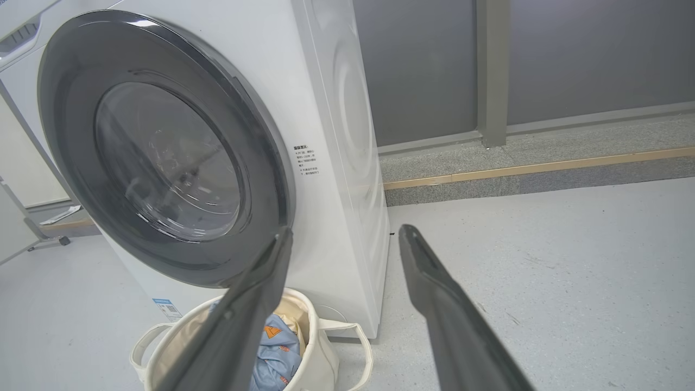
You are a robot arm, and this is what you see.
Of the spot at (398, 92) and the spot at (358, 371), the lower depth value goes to the spot at (358, 371).
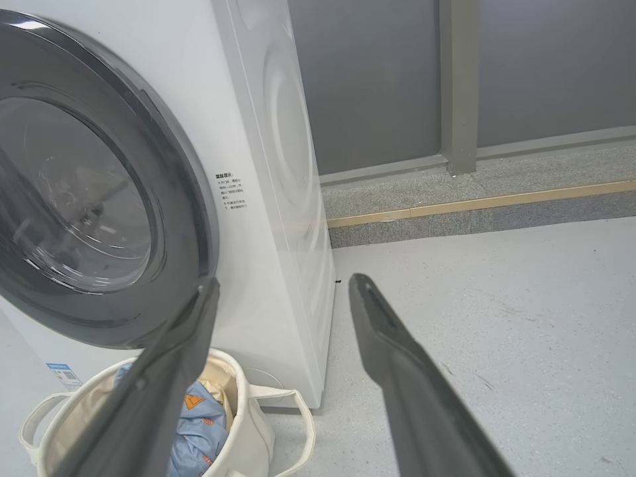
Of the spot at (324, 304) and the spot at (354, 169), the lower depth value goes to the spot at (324, 304).
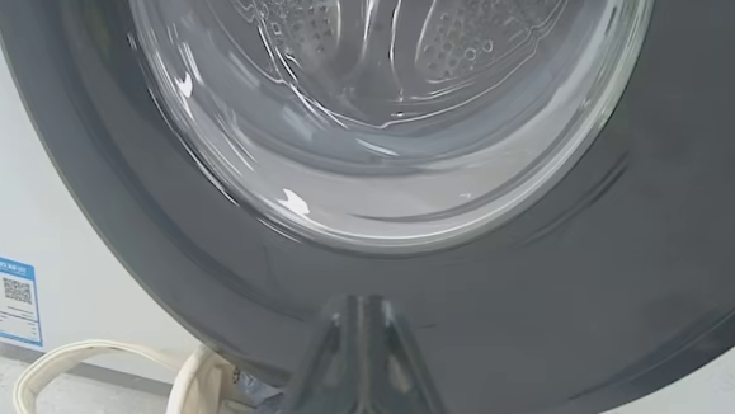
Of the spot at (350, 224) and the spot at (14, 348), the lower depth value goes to the spot at (350, 224).
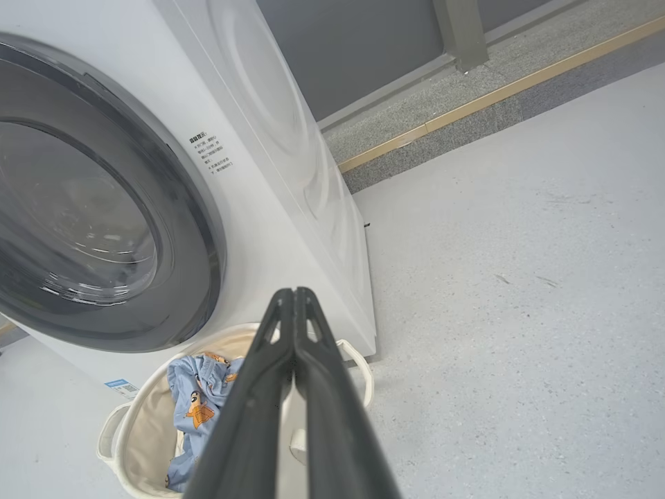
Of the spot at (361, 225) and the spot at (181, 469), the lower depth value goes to the spot at (181, 469).
